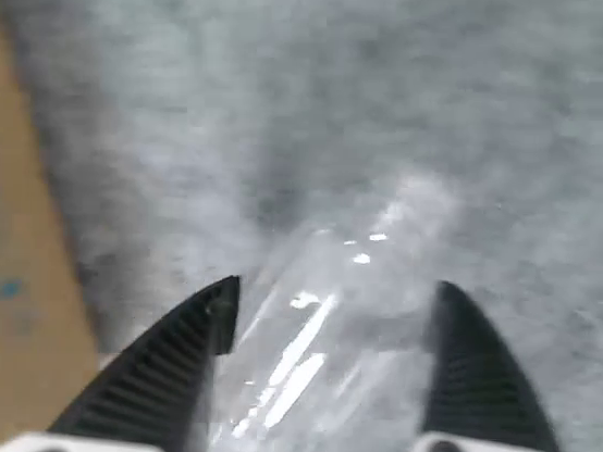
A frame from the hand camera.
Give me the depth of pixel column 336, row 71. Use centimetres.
That's 12.1 cm.
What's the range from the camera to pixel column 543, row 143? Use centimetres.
It's about 12.6 cm away.
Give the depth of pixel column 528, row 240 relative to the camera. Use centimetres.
It's 13.5 cm away.
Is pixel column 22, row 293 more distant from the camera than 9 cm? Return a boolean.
true
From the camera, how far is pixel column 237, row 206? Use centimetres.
Maybe 13.6 cm.
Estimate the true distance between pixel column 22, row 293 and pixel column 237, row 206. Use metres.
roughly 0.057 m
